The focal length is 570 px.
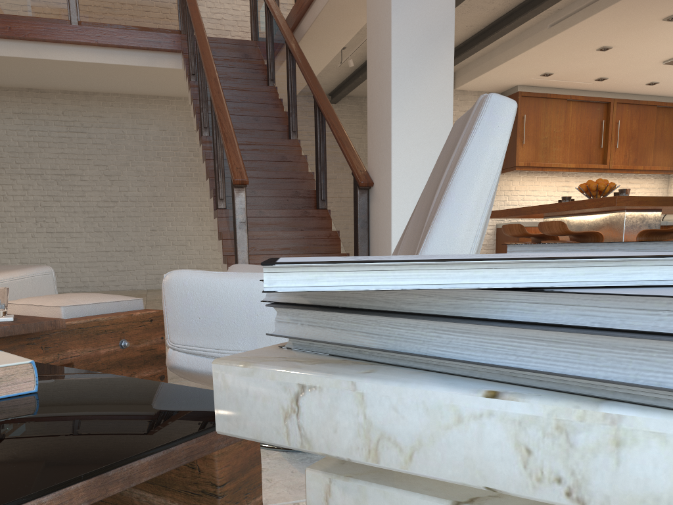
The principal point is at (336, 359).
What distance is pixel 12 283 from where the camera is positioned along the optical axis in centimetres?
265

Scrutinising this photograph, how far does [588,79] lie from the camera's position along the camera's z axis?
7.91 meters

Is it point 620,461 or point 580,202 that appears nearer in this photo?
point 620,461

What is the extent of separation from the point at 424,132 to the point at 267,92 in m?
3.52

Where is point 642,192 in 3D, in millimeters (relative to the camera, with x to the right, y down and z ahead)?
(5137, -2792, 9621)

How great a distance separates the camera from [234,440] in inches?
32.3

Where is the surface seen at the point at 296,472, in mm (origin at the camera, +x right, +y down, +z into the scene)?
(-105, 298, 1512)

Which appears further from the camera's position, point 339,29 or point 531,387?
point 339,29

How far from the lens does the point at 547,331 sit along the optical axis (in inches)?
11.8

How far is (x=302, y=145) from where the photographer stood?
18.5 feet

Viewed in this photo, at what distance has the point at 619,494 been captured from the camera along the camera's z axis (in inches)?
11.1

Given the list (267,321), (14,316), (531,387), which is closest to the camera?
(531,387)

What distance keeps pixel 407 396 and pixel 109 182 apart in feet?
30.5

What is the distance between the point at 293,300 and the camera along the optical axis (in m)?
0.44

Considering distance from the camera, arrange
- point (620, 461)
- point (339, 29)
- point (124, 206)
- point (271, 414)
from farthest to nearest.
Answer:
point (124, 206)
point (339, 29)
point (271, 414)
point (620, 461)

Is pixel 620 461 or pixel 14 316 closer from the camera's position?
pixel 620 461

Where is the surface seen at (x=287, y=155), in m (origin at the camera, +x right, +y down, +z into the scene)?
(-0.48, -1.99, 5.61)

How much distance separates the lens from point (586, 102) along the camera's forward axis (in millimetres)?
8566

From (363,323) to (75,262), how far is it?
9215 mm

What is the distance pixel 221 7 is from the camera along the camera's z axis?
28.2 ft

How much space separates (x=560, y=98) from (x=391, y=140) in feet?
19.4

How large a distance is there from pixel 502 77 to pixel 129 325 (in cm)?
738

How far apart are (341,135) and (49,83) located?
5.56 m
